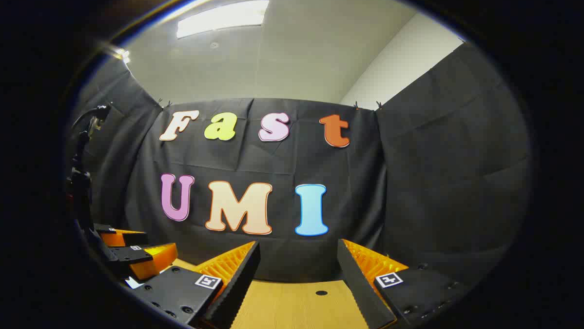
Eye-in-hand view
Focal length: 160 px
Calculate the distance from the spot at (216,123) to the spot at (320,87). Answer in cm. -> 199.3 cm or so.
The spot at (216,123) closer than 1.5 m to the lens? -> Yes.
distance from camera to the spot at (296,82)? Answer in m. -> About 2.206 m.
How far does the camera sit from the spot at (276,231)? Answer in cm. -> 72.0 cm from the camera.
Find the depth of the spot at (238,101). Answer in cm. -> It's about 108.1 cm away.
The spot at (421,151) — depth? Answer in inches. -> Approximately 25.0 in.
